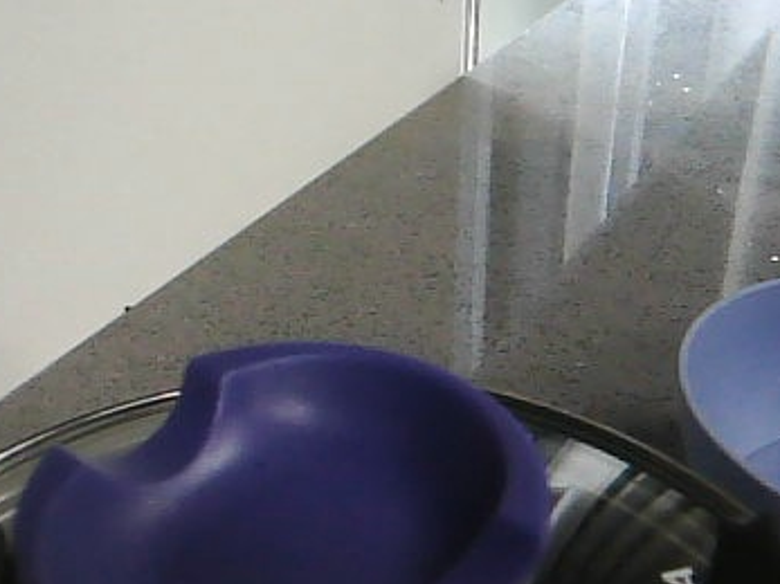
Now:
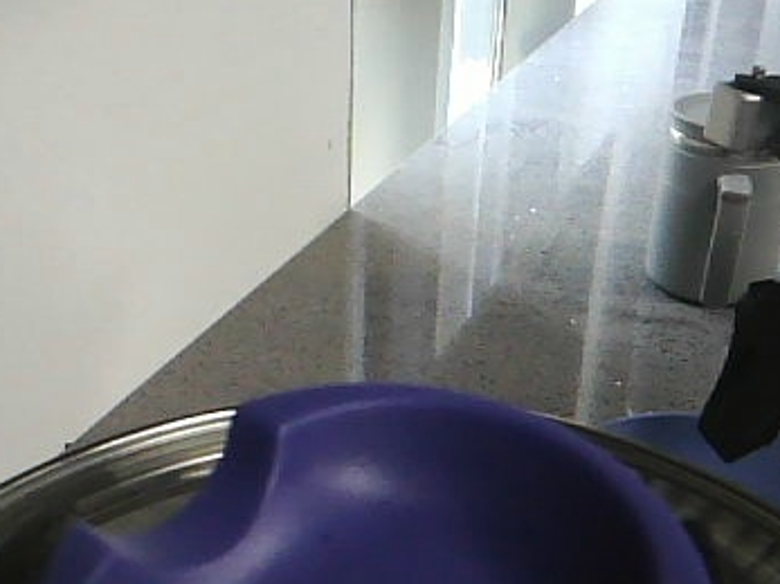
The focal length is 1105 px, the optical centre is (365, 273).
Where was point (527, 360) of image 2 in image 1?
[663, 232]
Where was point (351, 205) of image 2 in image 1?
[465, 71]
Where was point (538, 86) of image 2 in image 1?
out of view
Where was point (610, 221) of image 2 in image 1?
[770, 86]
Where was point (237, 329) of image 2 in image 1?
[328, 194]
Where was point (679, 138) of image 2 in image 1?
out of view
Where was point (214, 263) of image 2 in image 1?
[302, 118]
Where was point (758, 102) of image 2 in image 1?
moved
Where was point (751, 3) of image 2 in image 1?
out of view
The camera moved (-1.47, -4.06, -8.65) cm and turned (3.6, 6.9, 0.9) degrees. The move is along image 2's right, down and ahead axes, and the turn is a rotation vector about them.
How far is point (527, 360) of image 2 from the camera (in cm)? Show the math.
Match in image 1: (663, 232)
Lens distortion: small
Without the rotation = (663, 232) rotated by (-3.6, -6.9, -0.9) degrees = (524, 298)
Parallax in y = 298 − 360 = -62 px
Pixels from centre = 298 − 273 = 25 px
Depth = (focal length × move down − pixels from centre × move ahead) / parallax = (1105 × (-4.06) − 25 × (-8.65)) / (-62) = (-4486.3 − (-216.25)) / (-62) = -4270.05 / (-62) = 68.9 cm
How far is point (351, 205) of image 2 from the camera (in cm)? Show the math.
Match in image 1: (465, 71)
Lens distortion: small
Without the rotation = (465, 71) rotated by (-3.6, -6.9, -0.9) degrees = (329, 142)
Parallax in y = 142 − 205 = -63 px
Pixels from centre = 142 − 273 = -131 px
Depth = (focal length × move down − pixels from centre × move ahead) / parallax = (1105 × (-4.06) − (-131) × (-8.65)) / (-63) = (-4486.3 − 1133.15) / (-63) = -5619.45 / (-63) = 89.2 cm
